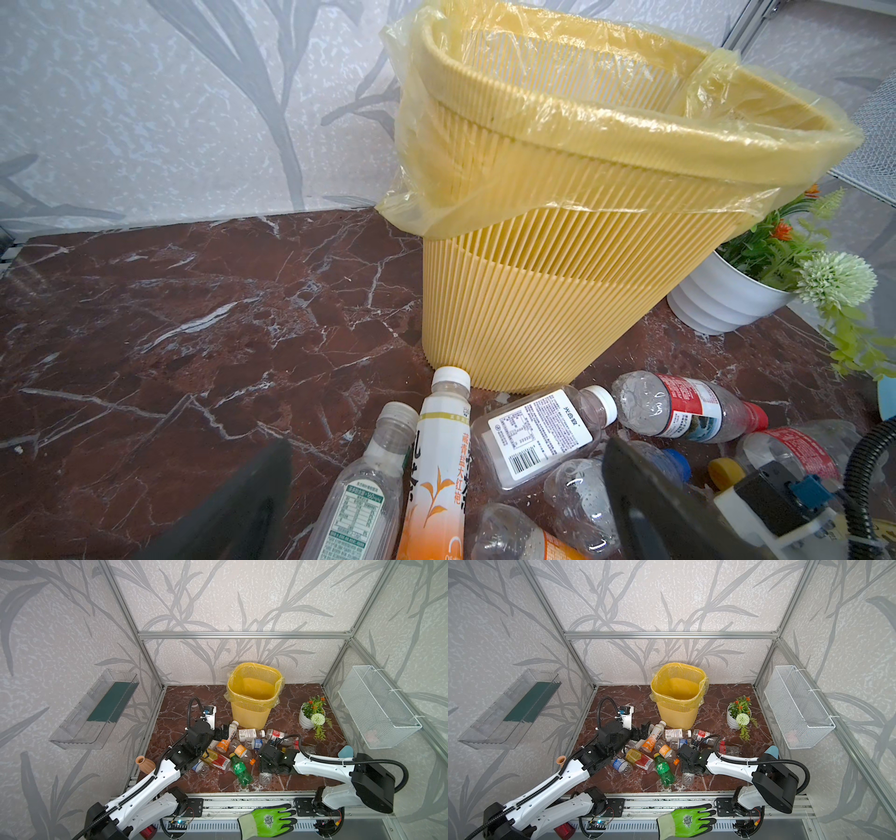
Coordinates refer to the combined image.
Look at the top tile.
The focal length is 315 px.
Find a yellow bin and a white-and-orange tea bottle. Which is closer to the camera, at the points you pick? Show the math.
Yellow bin: pixel (581, 218), depth ≈ 17.7 cm
White-and-orange tea bottle: pixel (439, 465), depth ≈ 26.0 cm
Depths: 17.7 < 26.0
Closer to the camera: yellow bin
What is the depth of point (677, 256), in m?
0.20
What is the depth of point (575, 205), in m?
0.17
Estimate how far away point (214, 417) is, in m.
0.31
